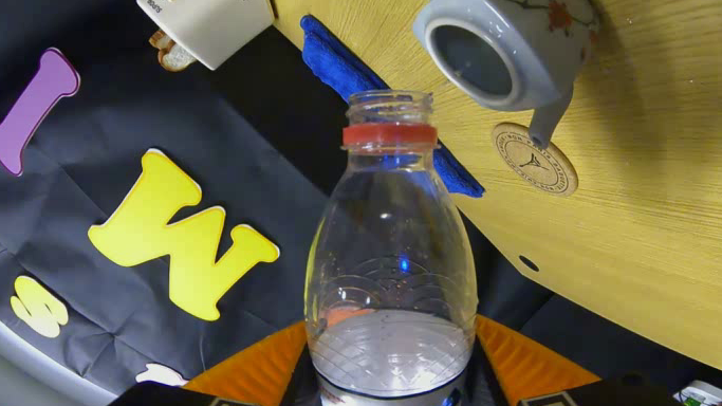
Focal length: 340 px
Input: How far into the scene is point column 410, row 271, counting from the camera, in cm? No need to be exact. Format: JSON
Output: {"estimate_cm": 9}
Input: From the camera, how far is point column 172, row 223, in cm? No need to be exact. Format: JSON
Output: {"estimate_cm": 60}
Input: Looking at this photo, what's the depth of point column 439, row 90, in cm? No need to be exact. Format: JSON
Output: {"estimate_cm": 32}
